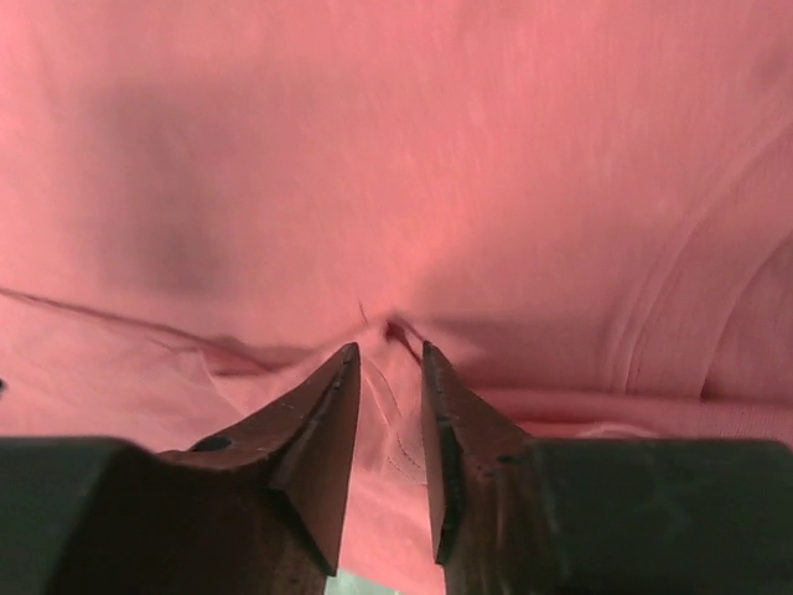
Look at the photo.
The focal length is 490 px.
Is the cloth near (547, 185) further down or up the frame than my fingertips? Up
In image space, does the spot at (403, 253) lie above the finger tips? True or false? True
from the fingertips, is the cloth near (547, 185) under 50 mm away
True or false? False
